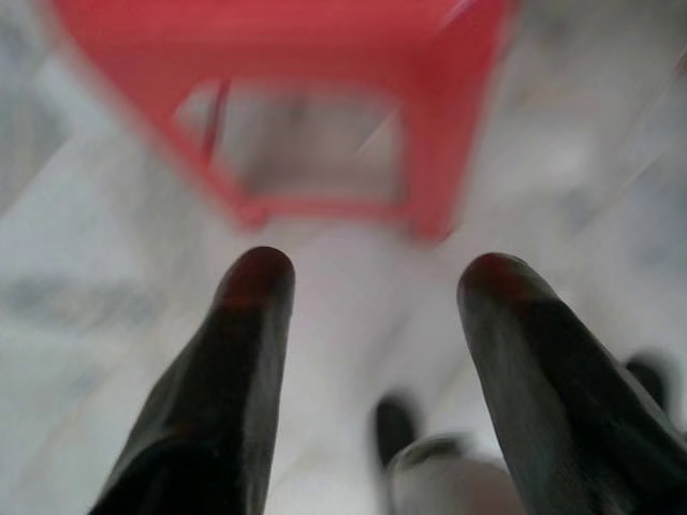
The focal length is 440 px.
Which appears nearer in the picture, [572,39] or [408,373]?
[408,373]

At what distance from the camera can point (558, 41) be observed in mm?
800

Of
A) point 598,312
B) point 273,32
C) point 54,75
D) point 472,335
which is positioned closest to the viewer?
point 472,335

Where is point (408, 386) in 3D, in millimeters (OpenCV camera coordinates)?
(89, 183, 631)

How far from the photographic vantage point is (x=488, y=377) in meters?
0.09

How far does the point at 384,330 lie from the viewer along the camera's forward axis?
2.100ft

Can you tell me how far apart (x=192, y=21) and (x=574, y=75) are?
2.456 ft

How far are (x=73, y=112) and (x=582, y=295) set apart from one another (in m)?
0.88

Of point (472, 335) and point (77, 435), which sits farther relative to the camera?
point (77, 435)

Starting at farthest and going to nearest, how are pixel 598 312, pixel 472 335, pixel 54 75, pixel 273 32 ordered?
pixel 54 75 > pixel 598 312 > pixel 273 32 > pixel 472 335

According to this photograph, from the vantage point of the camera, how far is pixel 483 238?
64.5 cm

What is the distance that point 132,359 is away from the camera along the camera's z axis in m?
0.66

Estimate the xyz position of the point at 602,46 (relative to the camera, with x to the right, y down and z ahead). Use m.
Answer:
(0.468, -0.390, 0.793)

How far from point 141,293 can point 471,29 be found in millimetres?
614

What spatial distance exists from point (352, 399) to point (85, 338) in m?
0.42

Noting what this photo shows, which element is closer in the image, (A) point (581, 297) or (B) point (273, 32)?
(B) point (273, 32)

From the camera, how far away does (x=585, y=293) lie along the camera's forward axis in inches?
24.71

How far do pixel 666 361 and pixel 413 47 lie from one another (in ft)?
2.06

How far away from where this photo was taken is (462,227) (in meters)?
0.65

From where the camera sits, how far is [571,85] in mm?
754

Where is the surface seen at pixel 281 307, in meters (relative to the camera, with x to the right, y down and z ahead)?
(-0.014, 0.010, 0.092)

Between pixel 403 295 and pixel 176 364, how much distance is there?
588 millimetres

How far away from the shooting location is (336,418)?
24.96 inches
